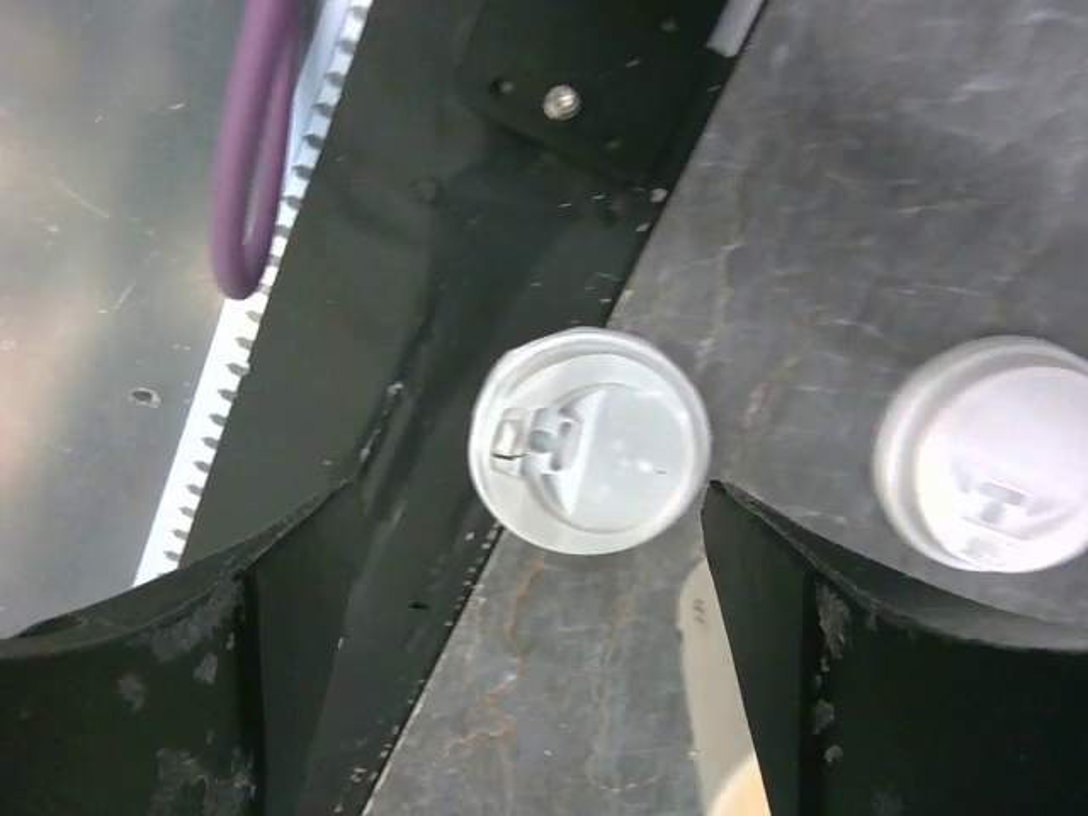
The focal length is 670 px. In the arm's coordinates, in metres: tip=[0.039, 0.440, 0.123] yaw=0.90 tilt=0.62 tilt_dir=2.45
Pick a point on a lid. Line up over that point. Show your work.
Lid: at (590, 429)
Going straight down, the gripper lands at: (530, 406)
Offset right in the image ≈ 0.022 m
Offset up in the image ≈ -0.010 m
Image right, in the arm's axes = (cos(yaw), sin(yaw)) = (cos(0.90), sin(0.90)) = (0.622, 0.783)
Image up, in the arm's axes = (-sin(yaw), cos(yaw)) = (-0.783, 0.622)
Move = offset right * image right + offset up * image up = 0.022 * (0.622, 0.783) + (-0.010) * (-0.783, 0.622) = (0.022, 0.011) m
New position = tip + move = (0.039, 0.440) + (0.022, 0.011) = (0.061, 0.451) m
Length of the move = sqrt(0.022^2 + 0.011^2) = 0.025 m
Lined up before moving (within 0.02 m)? 0.025 >= 0.02, so no
